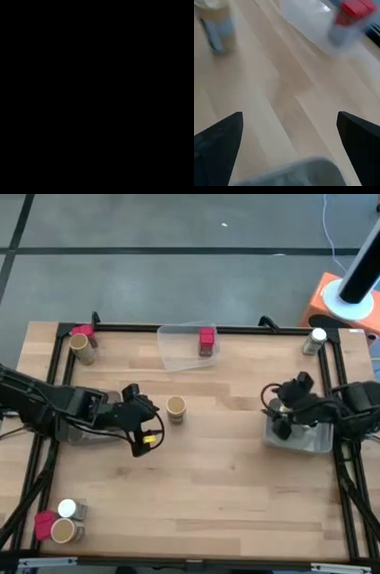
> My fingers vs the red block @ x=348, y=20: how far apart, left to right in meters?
0.126 m right
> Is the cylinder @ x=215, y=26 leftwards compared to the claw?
Yes
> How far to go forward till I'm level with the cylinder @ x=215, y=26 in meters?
0.203 m
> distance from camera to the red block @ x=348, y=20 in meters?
0.316 m
